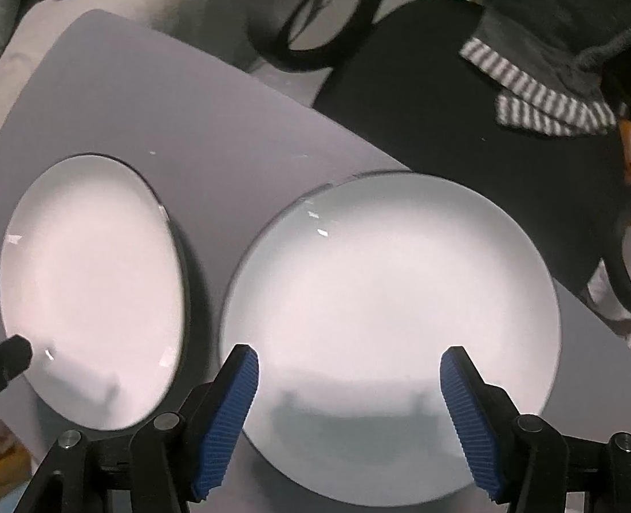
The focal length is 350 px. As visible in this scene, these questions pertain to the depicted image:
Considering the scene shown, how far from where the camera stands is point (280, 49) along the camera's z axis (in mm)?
297

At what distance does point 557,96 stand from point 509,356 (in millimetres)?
412

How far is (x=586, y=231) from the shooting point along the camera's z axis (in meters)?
0.39

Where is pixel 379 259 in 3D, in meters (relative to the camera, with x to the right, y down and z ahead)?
(0.034, 0.002, 0.186)

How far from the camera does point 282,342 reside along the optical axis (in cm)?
19.1

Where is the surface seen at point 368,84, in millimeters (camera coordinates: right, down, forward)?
(63, -220, 410)

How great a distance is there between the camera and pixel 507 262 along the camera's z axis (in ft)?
0.53

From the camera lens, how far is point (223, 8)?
0.60m

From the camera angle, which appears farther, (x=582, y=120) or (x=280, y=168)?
(x=582, y=120)

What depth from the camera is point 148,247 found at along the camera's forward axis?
0.19m

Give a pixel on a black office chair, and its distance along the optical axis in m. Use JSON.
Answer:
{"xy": [450, 83], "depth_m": 0.406}

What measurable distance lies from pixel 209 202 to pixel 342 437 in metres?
0.15

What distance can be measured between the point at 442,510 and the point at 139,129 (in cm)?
33.3

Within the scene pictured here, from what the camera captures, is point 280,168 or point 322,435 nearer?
point 322,435

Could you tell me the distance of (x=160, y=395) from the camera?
17.3 centimetres

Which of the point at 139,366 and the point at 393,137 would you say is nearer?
the point at 139,366

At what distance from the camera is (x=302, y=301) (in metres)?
0.19

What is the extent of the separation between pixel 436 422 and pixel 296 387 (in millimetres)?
84
